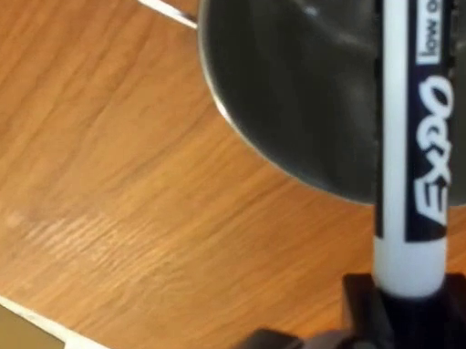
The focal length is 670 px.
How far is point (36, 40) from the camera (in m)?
0.236
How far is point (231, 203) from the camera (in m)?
0.291
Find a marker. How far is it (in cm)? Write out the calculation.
Pixel: (409, 204)
Edges: (379, 106), (455, 106)
Apparent size = 455 - 379 = 76 px
Real size: about 1.5 cm
Depth = focal length * real size / apparent size = 670 * 1.5 / 76 = 13.2 cm
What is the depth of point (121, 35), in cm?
23.0
